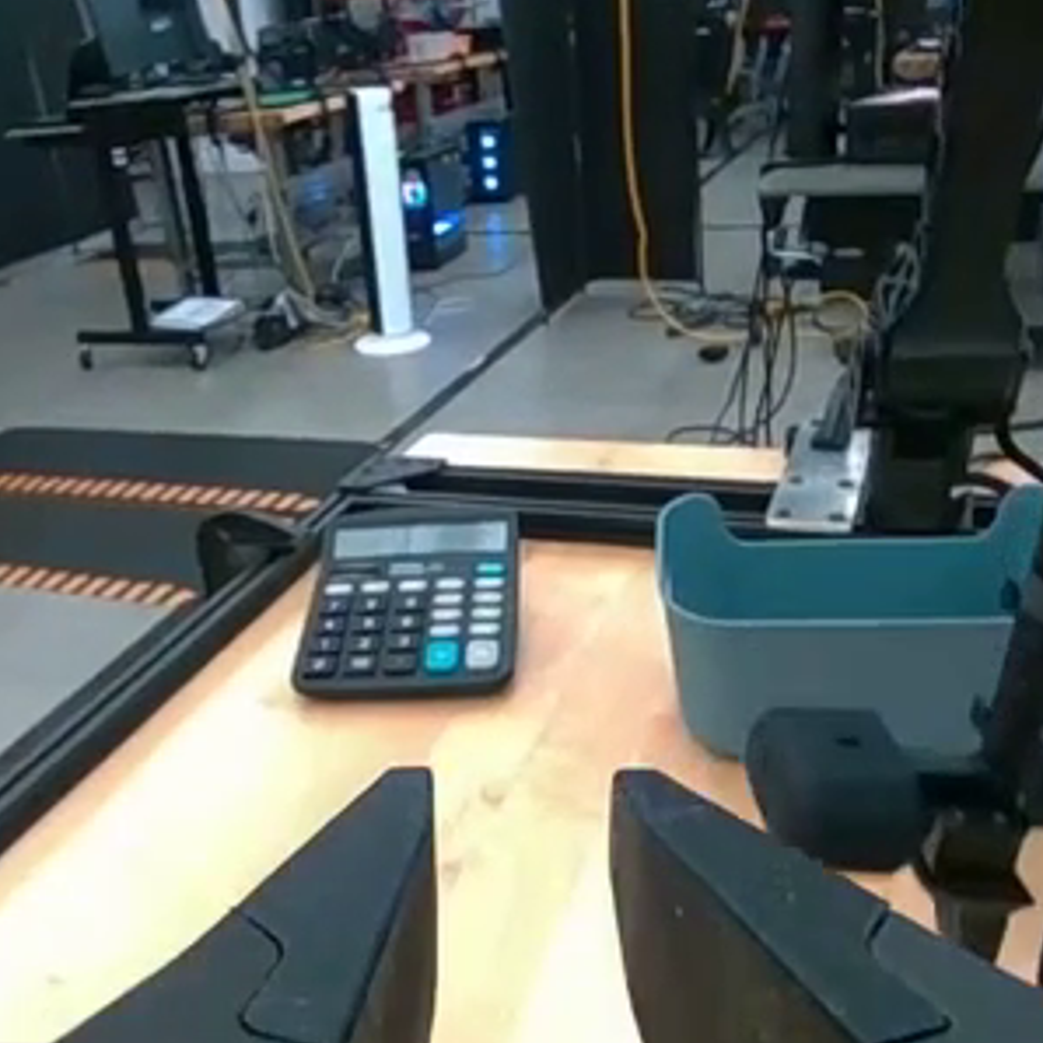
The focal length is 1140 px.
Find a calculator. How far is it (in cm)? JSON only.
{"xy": [411, 624], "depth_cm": 62.3}
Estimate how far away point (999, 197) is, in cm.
51.8
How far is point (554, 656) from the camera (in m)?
0.62
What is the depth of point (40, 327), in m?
5.32
